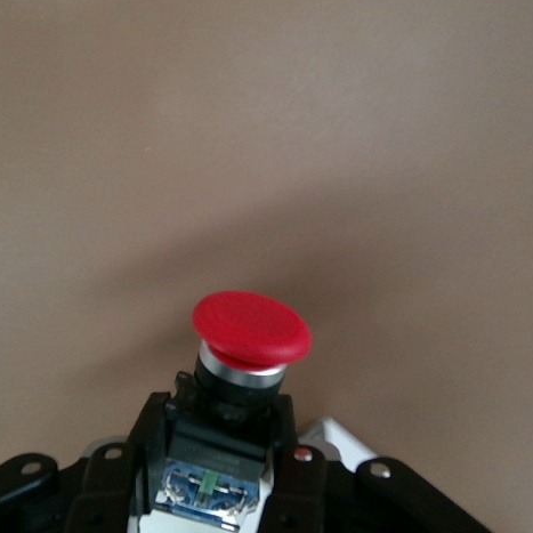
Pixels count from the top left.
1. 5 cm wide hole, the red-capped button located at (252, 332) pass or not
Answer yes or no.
yes
